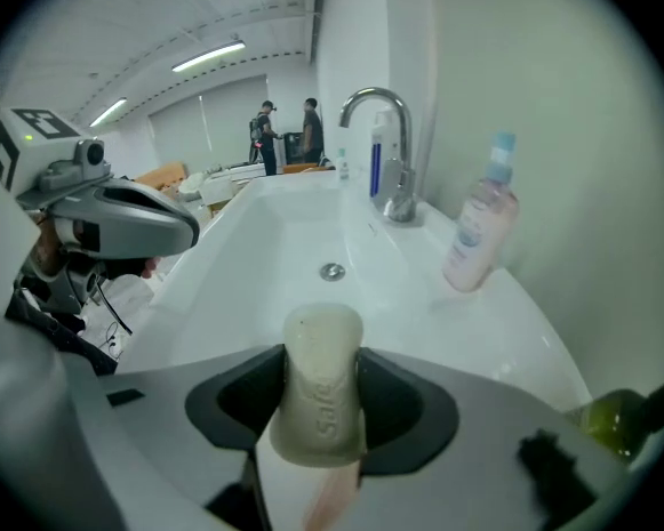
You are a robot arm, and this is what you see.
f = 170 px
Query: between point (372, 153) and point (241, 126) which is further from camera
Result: Point (241, 126)
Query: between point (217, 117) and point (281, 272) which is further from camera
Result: Point (217, 117)
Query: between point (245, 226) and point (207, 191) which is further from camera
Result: Point (207, 191)
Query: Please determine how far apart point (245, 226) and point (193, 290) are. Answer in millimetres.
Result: Roughly 251 millimeters
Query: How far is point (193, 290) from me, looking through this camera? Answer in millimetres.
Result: Roughly 229 millimeters
